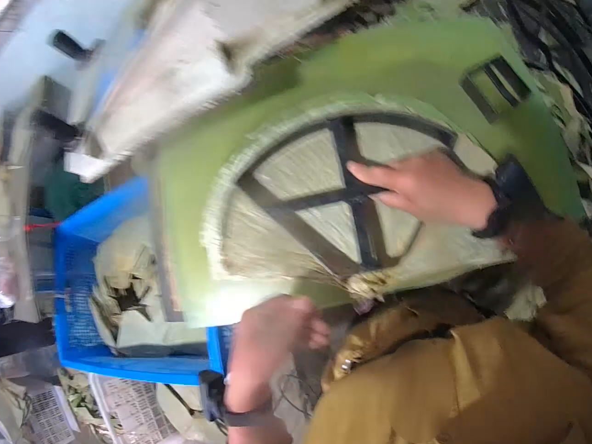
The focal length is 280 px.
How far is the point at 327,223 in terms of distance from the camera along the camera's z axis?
0.36 meters

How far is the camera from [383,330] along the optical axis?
384 mm

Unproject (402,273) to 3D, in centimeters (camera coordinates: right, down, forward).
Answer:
(13.6, 6.5, 33.6)

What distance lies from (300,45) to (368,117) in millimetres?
197

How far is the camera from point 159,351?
2.653 ft

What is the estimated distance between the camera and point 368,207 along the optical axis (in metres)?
0.35

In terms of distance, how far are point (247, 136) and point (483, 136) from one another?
363 millimetres

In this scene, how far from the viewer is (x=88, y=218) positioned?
3.085ft

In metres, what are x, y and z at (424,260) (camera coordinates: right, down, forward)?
(0.165, 0.048, 0.330)

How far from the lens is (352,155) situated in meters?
0.37

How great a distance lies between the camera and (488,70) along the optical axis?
31.9cm

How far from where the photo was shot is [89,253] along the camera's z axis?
3.245 feet

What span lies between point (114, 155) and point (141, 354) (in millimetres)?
784

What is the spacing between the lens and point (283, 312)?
27.2cm

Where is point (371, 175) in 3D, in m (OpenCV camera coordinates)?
(0.086, -0.053, 0.310)
